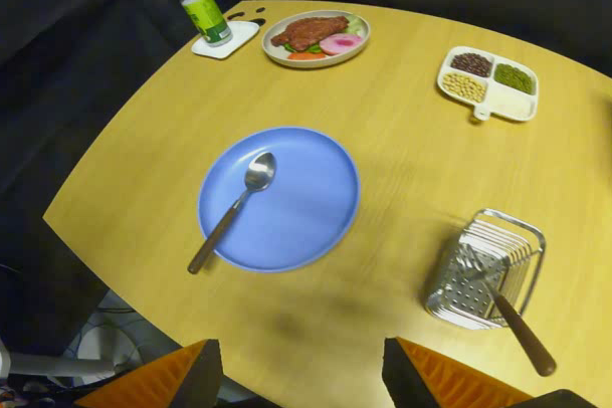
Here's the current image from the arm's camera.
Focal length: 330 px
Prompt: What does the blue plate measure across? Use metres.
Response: 0.199 m.

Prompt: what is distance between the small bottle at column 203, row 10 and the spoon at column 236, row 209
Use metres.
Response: 0.474 m.

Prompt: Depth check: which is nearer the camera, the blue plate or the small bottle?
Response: The blue plate.

